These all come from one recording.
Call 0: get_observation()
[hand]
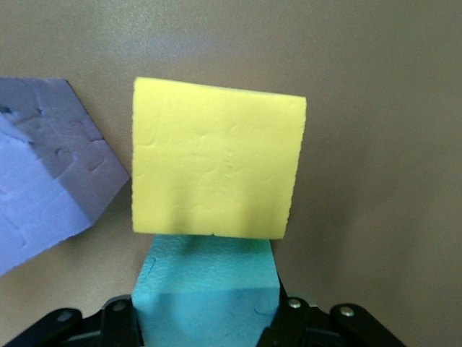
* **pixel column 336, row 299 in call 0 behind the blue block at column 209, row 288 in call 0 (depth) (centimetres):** 9
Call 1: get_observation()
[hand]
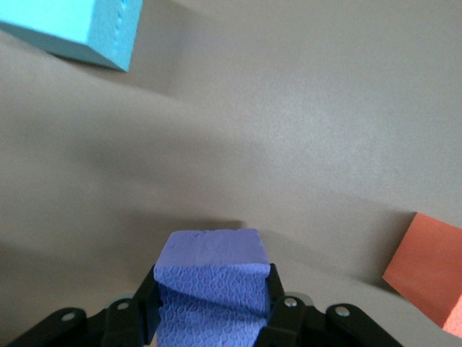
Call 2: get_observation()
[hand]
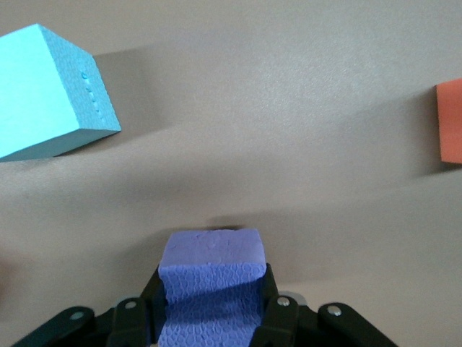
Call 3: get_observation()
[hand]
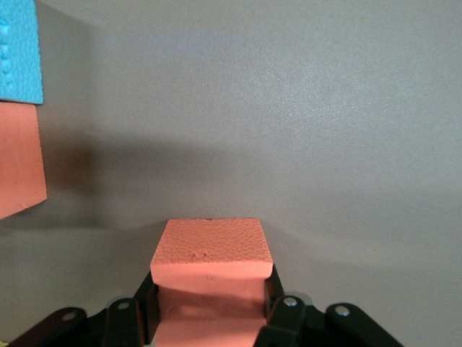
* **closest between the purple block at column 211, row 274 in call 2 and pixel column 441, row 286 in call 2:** purple block at column 211, row 274 in call 2
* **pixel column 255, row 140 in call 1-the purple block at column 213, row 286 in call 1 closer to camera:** purple block at column 213, row 286 in call 1
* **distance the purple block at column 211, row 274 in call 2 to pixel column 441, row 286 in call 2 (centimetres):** 21
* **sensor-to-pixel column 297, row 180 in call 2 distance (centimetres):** 22
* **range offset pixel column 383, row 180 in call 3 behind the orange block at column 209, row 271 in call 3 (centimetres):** 6
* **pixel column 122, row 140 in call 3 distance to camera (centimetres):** 17
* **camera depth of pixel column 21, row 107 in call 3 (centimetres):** 16
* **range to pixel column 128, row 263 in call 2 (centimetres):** 22
